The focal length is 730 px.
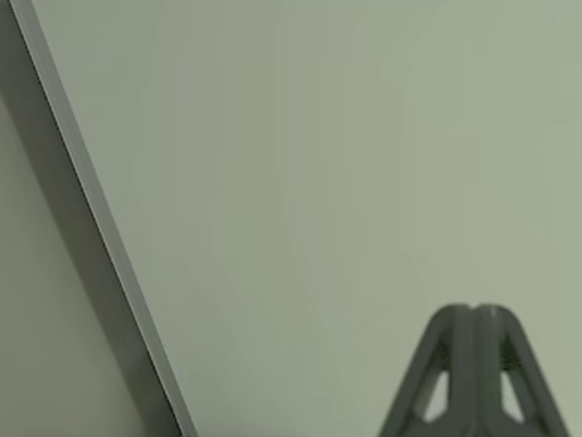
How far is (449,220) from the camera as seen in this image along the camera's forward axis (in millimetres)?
733

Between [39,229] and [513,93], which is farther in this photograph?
[39,229]

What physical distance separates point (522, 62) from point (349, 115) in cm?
17.0

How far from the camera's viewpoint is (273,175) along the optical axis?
0.760 meters

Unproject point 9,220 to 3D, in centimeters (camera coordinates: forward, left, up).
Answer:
(84.0, 28.7, -0.6)

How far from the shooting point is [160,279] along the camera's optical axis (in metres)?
0.846

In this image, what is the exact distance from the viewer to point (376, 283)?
0.788 meters

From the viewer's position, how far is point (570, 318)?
731 mm

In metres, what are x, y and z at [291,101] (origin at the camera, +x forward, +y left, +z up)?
(0.724, -0.005, 0.110)

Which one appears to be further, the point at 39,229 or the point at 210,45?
the point at 39,229

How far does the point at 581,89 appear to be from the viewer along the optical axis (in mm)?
646

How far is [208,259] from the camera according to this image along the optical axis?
822 mm

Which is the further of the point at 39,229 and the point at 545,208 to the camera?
the point at 39,229

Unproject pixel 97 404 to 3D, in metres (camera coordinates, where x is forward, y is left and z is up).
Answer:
(0.938, 0.235, -0.231)

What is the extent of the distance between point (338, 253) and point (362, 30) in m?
0.228

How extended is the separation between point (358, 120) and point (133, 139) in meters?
0.224

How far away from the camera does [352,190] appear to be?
2.449 feet

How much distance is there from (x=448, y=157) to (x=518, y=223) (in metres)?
0.098

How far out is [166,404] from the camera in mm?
1009

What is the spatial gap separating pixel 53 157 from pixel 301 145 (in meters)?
0.283

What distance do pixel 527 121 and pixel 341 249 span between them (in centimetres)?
23.3
